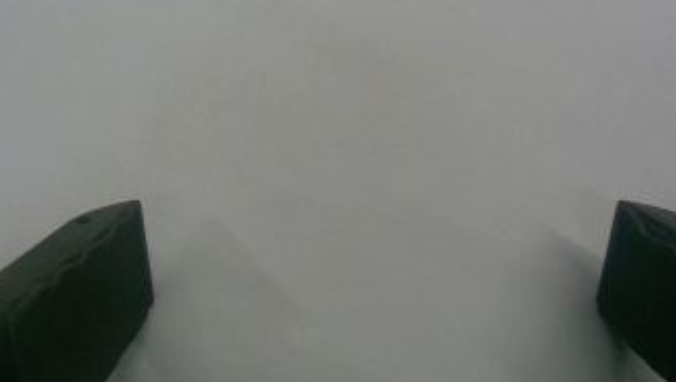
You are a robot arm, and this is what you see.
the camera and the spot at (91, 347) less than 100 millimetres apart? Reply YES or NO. YES
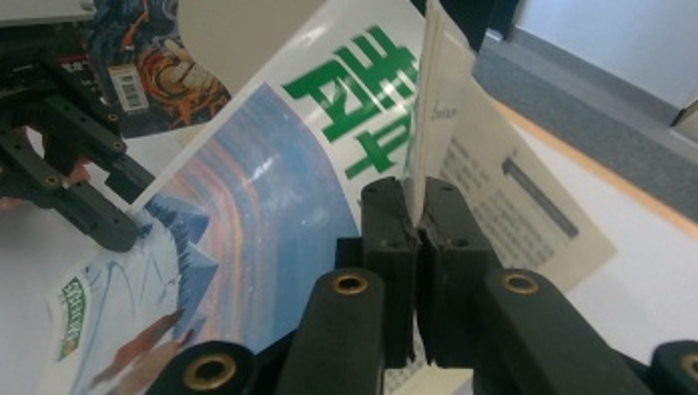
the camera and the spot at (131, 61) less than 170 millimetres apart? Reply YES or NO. NO
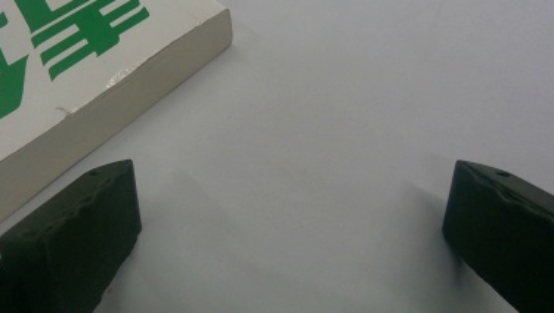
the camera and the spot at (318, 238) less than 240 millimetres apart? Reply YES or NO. YES
